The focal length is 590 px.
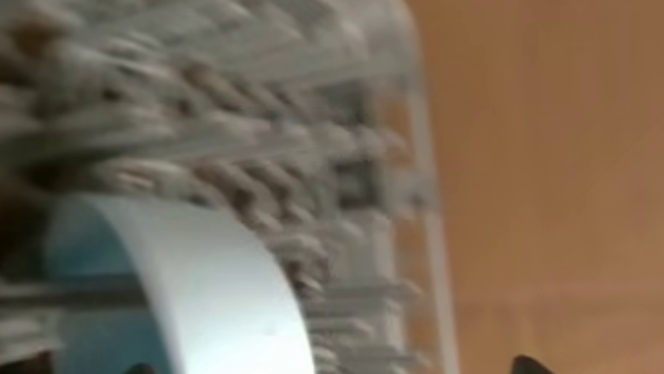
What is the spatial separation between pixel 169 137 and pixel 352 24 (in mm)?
206

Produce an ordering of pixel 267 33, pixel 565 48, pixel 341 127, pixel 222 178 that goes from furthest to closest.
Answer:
pixel 565 48 > pixel 341 127 > pixel 267 33 > pixel 222 178

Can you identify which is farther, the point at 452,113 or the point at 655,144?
the point at 452,113

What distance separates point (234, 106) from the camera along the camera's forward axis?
1.226ft

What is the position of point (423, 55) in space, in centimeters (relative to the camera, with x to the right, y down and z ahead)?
(8.7, -12.5, 56.2)

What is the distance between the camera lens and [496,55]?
0.536 metres

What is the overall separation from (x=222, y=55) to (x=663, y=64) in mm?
359

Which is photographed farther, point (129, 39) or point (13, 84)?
point (129, 39)

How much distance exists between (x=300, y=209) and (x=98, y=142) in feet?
0.608

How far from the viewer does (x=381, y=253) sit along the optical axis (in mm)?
473

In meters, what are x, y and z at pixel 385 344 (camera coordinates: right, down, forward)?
(0.043, 0.126, 0.471)

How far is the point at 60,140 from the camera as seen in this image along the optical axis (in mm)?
250

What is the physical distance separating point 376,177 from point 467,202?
0.386 feet

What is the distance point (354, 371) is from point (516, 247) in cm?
19.2

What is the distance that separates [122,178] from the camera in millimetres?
275

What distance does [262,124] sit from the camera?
39.8 cm

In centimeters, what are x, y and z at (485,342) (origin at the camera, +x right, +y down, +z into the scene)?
(14.3, 14.5, 54.9)

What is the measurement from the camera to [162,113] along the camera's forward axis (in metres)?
0.309

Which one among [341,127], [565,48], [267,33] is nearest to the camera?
[267,33]

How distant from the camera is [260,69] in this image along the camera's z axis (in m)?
0.397

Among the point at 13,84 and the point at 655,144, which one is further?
the point at 655,144

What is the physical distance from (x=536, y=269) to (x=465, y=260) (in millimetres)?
63

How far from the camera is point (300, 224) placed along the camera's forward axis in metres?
0.426
